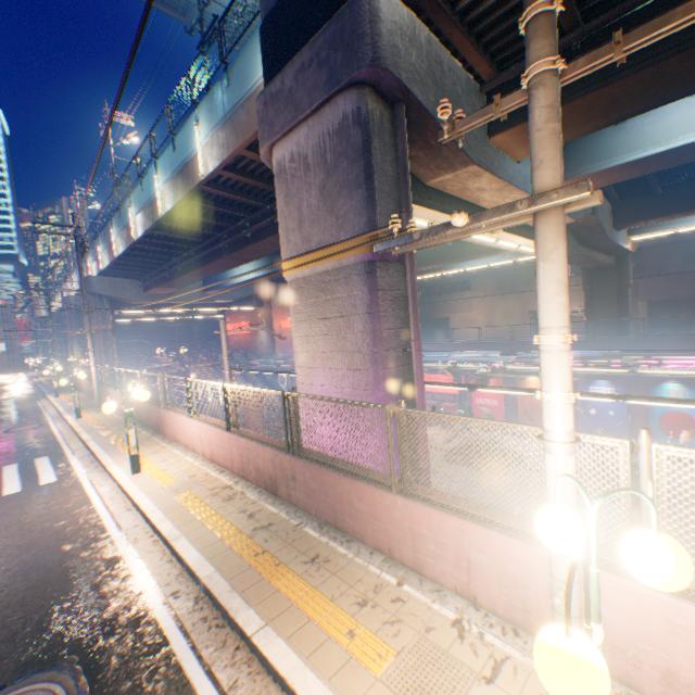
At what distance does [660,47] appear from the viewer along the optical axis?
655 cm

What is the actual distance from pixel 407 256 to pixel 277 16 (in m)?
6.40

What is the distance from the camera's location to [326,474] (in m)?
5.80

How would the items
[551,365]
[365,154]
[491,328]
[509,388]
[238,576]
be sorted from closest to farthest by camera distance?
[551,365]
[238,576]
[365,154]
[509,388]
[491,328]

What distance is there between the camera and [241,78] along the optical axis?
34.6ft

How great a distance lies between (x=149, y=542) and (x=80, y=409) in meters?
13.9

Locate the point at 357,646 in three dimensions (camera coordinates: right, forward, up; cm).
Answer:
(11, 366, -315)

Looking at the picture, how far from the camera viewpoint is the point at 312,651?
12.0 ft

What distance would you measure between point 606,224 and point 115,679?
25.4 meters

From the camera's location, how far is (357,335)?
7250 millimetres

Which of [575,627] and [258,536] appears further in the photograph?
[258,536]

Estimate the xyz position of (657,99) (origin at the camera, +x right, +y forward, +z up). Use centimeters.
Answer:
(694, 778, 556)

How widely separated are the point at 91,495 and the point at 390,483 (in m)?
7.88

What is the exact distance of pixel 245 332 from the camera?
4562 centimetres

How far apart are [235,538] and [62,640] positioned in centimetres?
227

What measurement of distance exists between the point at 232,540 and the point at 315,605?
6.94 ft

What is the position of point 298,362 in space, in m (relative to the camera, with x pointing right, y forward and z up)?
(-1.26, 8.89, -0.38)

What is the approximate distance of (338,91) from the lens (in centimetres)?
680

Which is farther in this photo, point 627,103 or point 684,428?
point 684,428

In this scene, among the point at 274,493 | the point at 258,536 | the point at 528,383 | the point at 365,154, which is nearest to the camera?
the point at 258,536

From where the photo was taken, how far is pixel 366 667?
3.44 metres

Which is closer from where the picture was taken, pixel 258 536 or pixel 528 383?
pixel 258 536

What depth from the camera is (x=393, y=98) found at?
22.4 feet
